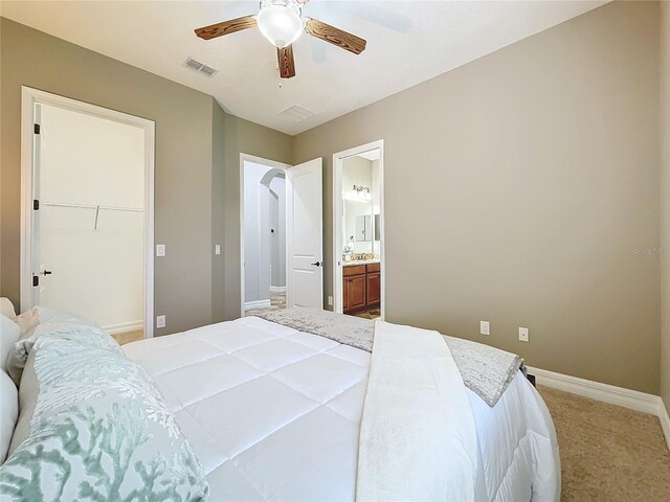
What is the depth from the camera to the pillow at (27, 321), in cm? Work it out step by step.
Opposite edges: (15, 322), (38, 309)
True size across the view ≈ 11.9 cm
Apparent size = √((38 - 15)² + (322 - 309)²) = 26 px
Focal length ≈ 290 px
Distance = focal length × true size / apparent size = 290 × 11.9 / 26 = 132.7 cm
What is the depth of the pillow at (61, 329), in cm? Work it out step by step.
Opposite edges: (7, 371), (109, 334)
True size across the view ≈ 38.4 cm
Apparent size = √((109 - 7)² + (371 - 334)²) = 109 px
Distance = focal length × true size / apparent size = 290 × 38.4 / 109 = 102.2 cm
